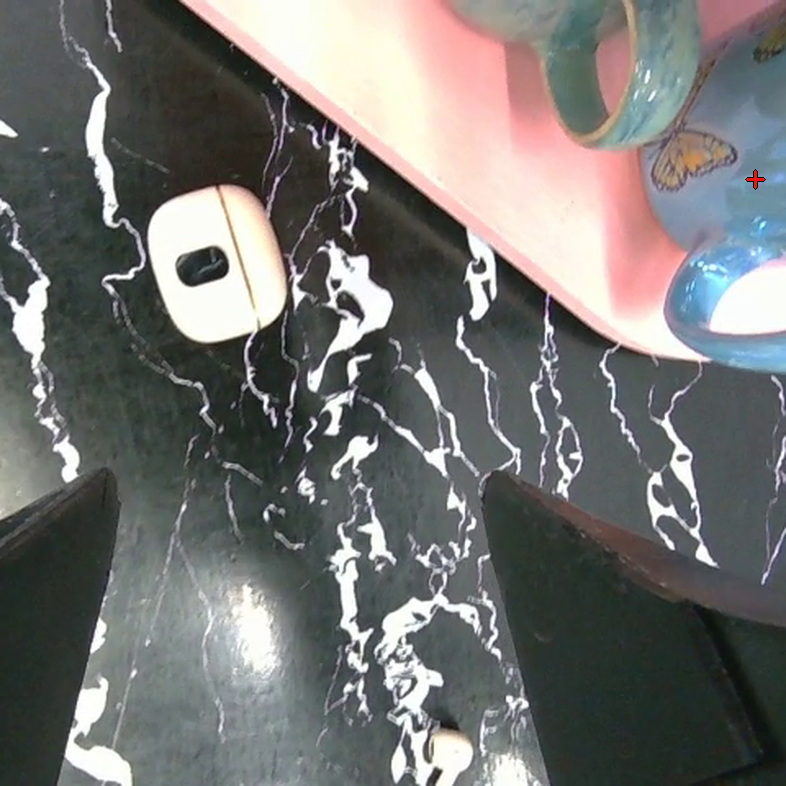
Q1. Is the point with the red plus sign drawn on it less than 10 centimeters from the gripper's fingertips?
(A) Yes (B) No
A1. (B)

